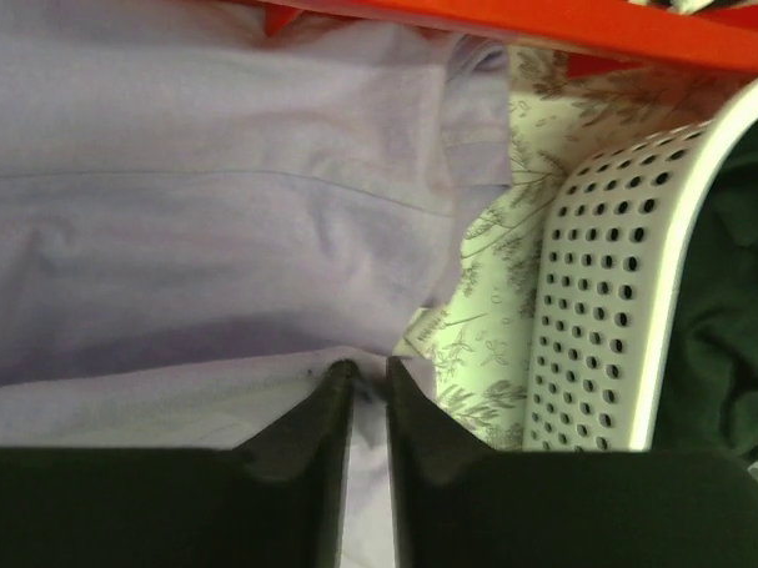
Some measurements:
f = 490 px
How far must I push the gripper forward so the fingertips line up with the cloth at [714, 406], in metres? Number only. 0.035
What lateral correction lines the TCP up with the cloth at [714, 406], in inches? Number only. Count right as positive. 6.7
